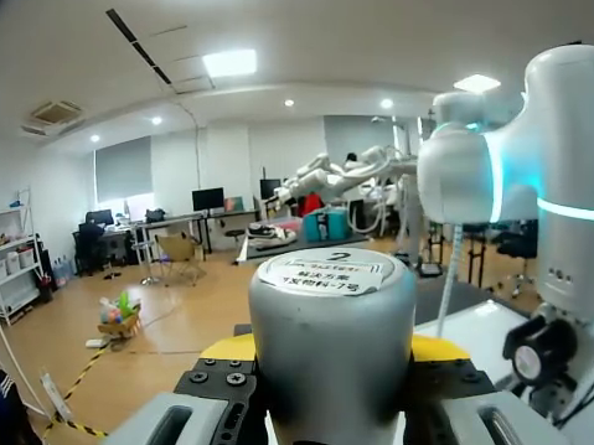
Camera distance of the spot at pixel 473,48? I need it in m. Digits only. 2.06
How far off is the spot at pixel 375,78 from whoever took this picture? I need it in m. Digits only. 3.42
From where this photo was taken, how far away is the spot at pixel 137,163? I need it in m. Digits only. 4.56
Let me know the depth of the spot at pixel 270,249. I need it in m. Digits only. 1.48
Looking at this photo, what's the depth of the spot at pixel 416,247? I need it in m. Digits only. 2.15
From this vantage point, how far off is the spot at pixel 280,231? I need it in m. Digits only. 1.61
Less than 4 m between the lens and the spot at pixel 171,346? Yes
